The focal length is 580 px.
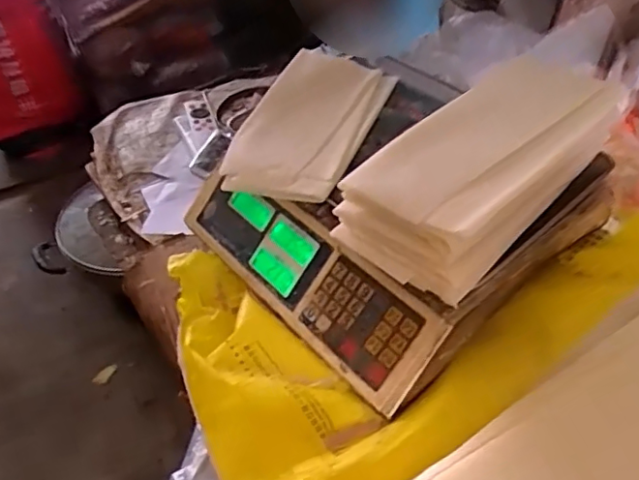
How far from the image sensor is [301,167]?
56.3 centimetres

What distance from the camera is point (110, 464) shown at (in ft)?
3.469

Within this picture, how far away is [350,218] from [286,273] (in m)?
0.129

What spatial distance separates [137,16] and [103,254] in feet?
2.556

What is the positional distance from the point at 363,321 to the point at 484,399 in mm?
120

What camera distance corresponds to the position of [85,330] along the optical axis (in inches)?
46.50

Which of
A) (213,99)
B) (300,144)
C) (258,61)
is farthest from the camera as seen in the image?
(258,61)

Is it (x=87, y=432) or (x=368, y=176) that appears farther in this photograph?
(x=87, y=432)

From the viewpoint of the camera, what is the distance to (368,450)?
46.7 centimetres

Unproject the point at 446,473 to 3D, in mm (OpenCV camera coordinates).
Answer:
(98, 180, 445)

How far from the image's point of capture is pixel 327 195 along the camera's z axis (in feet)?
1.751

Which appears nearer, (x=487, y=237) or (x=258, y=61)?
(x=487, y=237)

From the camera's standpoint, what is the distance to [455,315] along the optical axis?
480mm

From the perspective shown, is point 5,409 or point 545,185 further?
point 5,409

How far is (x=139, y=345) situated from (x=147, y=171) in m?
0.455

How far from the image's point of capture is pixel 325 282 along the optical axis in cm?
54.3

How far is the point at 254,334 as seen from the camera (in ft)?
1.809

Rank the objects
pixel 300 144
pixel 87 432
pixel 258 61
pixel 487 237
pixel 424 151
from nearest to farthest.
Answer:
pixel 487 237
pixel 424 151
pixel 300 144
pixel 87 432
pixel 258 61

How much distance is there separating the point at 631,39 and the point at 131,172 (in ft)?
2.481

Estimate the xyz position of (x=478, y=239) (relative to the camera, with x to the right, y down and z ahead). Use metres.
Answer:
(0.118, 0.000, 0.429)

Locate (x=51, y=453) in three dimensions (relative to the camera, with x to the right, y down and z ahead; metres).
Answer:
(-0.500, 0.398, 1.082)

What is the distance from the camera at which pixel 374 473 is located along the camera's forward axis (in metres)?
0.456

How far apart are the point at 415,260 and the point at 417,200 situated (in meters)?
0.050
